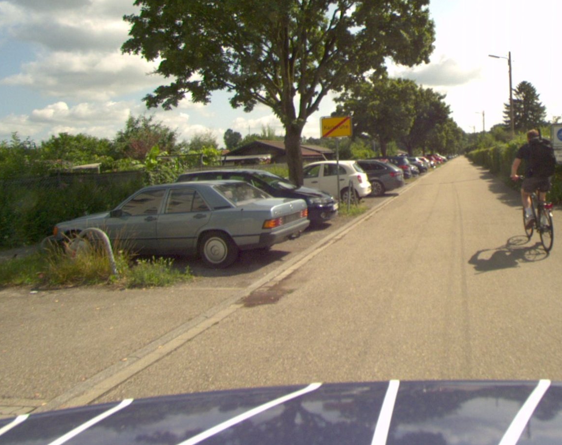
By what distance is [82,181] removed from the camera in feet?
45.7

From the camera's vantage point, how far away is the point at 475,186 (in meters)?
19.2

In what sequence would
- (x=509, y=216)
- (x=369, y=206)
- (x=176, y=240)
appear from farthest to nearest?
1. (x=369, y=206)
2. (x=509, y=216)
3. (x=176, y=240)

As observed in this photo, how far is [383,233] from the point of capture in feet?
32.7

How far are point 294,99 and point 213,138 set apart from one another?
16228mm

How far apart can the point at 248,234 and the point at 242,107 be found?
10309 millimetres

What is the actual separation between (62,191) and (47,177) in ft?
3.01

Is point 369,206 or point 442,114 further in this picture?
point 442,114

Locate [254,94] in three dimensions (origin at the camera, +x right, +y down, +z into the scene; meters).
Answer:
(-0.74, -4.02, 14.28)

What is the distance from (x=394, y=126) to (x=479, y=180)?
254 inches

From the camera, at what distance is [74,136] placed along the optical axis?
5063 cm

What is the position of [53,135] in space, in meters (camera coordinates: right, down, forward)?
(-21.68, -9.00, 51.01)

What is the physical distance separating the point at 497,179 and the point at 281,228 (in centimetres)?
1915

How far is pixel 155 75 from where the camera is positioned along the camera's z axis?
475 inches

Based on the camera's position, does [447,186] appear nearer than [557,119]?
Yes

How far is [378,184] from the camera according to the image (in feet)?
55.4

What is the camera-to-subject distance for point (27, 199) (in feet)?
38.5

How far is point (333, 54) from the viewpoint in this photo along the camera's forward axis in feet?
55.6

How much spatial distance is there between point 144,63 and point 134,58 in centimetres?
39

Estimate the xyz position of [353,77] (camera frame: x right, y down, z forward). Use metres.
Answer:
(2.47, -4.90, 14.55)

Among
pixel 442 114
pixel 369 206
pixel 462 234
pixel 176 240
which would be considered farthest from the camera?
pixel 442 114

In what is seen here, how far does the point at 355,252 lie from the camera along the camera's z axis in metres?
8.38

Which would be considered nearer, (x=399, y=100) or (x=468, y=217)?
(x=468, y=217)
